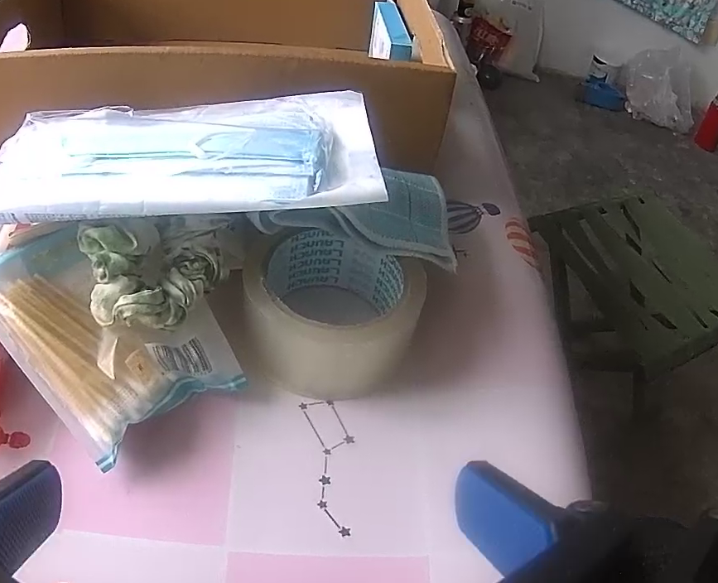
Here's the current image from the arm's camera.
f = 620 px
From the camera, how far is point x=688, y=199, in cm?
approximately 153.1 cm
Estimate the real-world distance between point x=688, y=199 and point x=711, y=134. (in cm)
approximately 38.7 cm
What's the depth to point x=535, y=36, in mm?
approximately 1777 mm
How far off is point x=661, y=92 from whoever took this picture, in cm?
approximately 175.0 cm
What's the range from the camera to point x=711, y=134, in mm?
approximately 1719 mm
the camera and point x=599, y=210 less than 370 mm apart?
no
